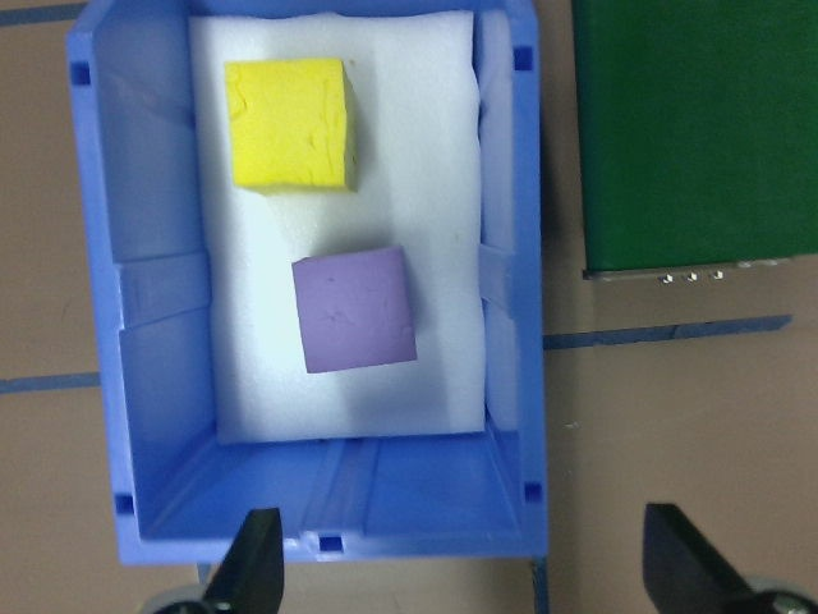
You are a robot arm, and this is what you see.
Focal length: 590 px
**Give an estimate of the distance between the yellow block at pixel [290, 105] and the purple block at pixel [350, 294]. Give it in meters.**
Close to 0.100 metres.

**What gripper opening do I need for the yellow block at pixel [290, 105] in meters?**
Just about 0.061 metres.

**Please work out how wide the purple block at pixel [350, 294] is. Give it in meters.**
Around 0.058 metres across.

